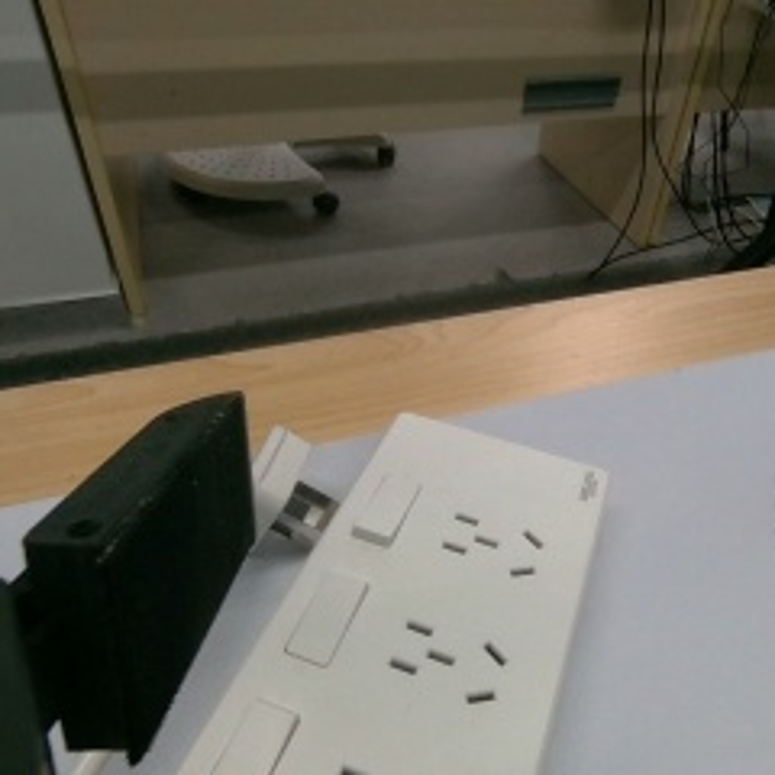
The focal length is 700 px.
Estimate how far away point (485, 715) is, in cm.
19.0
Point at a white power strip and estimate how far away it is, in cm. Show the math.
Pixel: (395, 682)
Endpoints: (291, 593), (564, 659)
Size in pixels = sqrt((564 - 291)^2 + (659 - 593)^2) = 281 px
Real size ≈ 8.4 cm
Depth = focal length * real size / size in pixels = 700 * 8.4 / 281 = 20.9 cm
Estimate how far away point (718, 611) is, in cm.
24.8
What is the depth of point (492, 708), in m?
0.192
